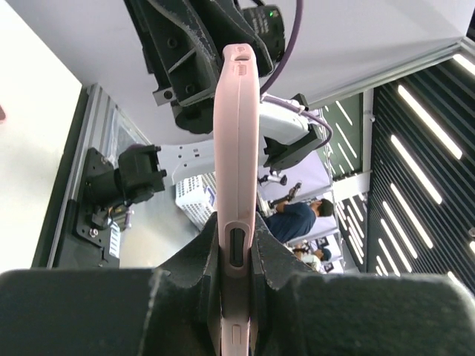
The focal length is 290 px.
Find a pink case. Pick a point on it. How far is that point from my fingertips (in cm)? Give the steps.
Where the fingertips would meet: pixel (235, 216), depth ≈ 14.9 cm
Pink case: pixel (236, 99), depth ≈ 8.0 cm
Forward = object depth - fingertip depth = 8.0 - 14.9 = -6.9 cm
Right of the fingertips ≈ 0.1 cm
Down from the fingertips ≈ -4.0 cm
Distance = √(forward² + right² + down²) = √((-6.9)² + 0.1² + (-4.0)²) = 8.0 cm
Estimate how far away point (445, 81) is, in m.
2.56
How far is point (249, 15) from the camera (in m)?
0.26
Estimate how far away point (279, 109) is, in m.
0.44
